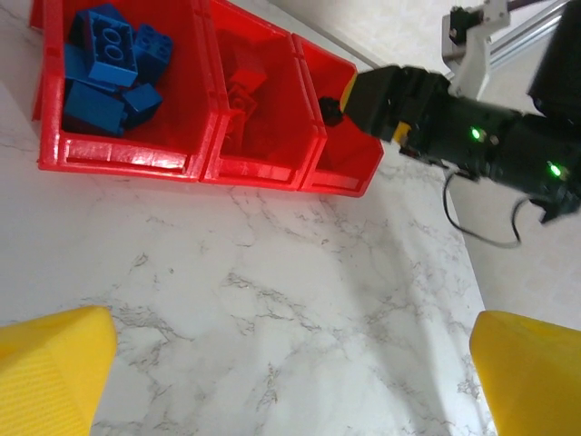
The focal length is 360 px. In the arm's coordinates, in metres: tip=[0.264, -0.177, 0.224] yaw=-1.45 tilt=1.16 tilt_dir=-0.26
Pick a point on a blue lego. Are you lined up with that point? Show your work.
Blue lego: at (152, 47)
Where the gripper would land if it went straight down: (88, 371)
Gap right in the picture ≈ -0.028 m, after correcting for the viewing angle (in raw pixels, the point is right of the landing spot)
Gap up in the picture ≈ 0.264 m
Picture right, in the arm's axes = (cos(yaw), sin(yaw)) = (cos(-1.45), sin(-1.45)) = (0.121, -0.993)
Picture up, in the arm's axes = (-sin(yaw), cos(yaw)) = (0.993, 0.121)
Move = gap right · picture right + gap up · picture up = -0.028 · (0.121, -0.993) + 0.264 · (0.993, 0.121) = (0.259, 0.060) m
Target = tip + move = (0.264, -0.177) + (0.259, 0.060) = (0.523, -0.117) m
Distance to move = √(0.259² + 0.060²) = 0.266 m
Lined up (within 0.02 m)? 0.266 ≥ 0.02, so no
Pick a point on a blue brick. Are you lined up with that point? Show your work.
Blue brick: at (112, 64)
Where the gripper would land if it went straight down: (88, 371)
Gap right in the picture ≈ -0.054 m, after correcting for the viewing angle (in raw pixels, the point is right of the landing spot)
Gap up in the picture ≈ 0.212 m
Picture right, in the arm's axes = (cos(yaw), sin(yaw)) = (cos(-1.45), sin(-1.45)) = (0.121, -0.993)
Picture up, in the arm's axes = (-sin(yaw), cos(yaw)) = (0.993, 0.121)
Move = gap right · picture right + gap up · picture up = -0.054 · (0.121, -0.993) + 0.212 · (0.993, 0.121) = (0.204, 0.079) m
Target = tip + move = (0.264, -0.177) + (0.204, 0.079) = (0.468, -0.098) m
Distance to move = √(0.204² + 0.079²) = 0.219 m
Lined up (within 0.02 m)? 0.219 ≥ 0.02, so no
